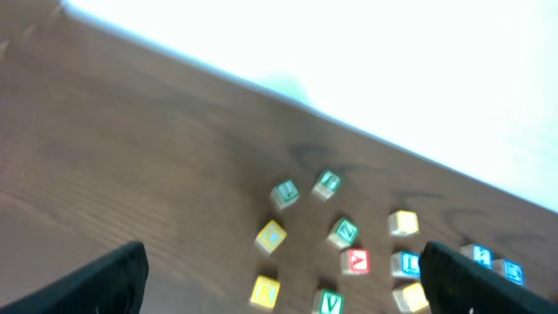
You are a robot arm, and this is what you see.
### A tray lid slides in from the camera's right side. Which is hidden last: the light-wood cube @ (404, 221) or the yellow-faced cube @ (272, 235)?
The yellow-faced cube

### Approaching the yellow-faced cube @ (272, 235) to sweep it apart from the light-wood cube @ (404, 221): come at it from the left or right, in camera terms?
Right

